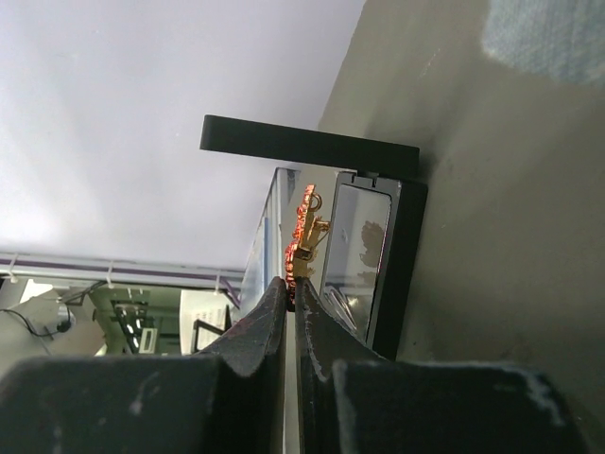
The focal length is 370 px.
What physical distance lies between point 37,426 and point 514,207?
92 millimetres

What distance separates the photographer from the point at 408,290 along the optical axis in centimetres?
12.8

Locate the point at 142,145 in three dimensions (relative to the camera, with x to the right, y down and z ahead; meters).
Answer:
(-0.168, -0.089, 0.388)

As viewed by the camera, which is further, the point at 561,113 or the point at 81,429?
the point at 561,113

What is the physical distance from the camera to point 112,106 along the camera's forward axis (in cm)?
34.2

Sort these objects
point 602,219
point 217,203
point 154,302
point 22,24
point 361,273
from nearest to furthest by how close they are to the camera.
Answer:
point 602,219
point 361,273
point 22,24
point 217,203
point 154,302

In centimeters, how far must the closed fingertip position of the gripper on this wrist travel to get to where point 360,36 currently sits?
14.2

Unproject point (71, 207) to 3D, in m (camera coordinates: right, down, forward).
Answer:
(-0.303, -0.030, 0.481)

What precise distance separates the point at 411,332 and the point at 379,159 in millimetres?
58

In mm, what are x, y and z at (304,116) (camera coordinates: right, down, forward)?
(2, -110, 359)

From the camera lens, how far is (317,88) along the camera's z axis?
1.080 feet

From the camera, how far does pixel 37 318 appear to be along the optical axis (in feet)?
2.305

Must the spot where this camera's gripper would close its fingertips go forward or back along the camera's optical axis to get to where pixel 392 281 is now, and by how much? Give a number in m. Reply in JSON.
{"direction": "back", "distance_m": 0.021}

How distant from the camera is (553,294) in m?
0.073

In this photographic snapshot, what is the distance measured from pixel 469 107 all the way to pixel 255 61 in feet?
0.799

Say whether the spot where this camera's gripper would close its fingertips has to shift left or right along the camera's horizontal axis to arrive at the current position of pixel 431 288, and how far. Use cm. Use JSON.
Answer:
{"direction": "right", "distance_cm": 4.4}

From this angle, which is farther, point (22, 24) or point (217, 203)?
point (217, 203)

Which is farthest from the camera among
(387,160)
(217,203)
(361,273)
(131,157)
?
(217,203)

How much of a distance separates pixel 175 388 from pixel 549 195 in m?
0.079

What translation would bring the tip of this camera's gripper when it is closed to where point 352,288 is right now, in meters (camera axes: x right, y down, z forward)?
(0.025, 0.005, 0.010)

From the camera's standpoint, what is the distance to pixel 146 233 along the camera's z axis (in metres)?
0.541

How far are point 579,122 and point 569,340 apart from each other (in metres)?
0.041

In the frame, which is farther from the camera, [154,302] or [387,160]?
[154,302]

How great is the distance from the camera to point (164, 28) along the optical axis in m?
0.280

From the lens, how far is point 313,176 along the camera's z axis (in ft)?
0.901

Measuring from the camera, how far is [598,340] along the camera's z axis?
0.064m

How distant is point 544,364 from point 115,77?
357 mm
